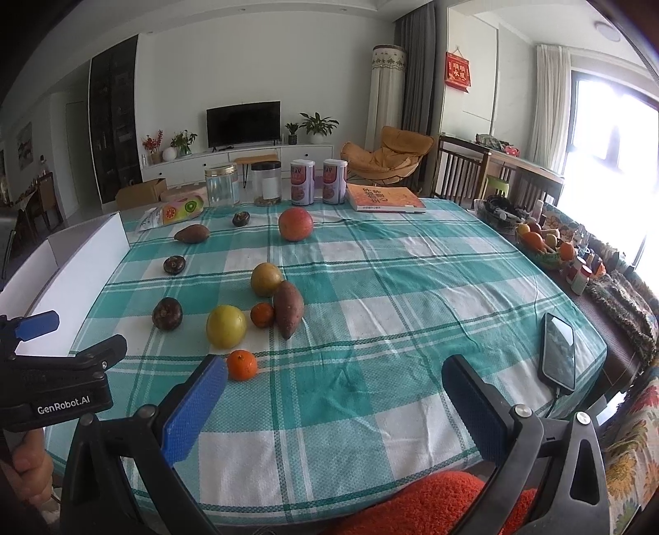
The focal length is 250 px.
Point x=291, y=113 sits 96 inches from the camera.
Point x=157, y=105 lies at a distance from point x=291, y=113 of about 67 inches.
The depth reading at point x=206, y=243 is 19 inches.
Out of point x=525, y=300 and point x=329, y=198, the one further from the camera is point x=329, y=198.
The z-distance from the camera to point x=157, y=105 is 76 inches.
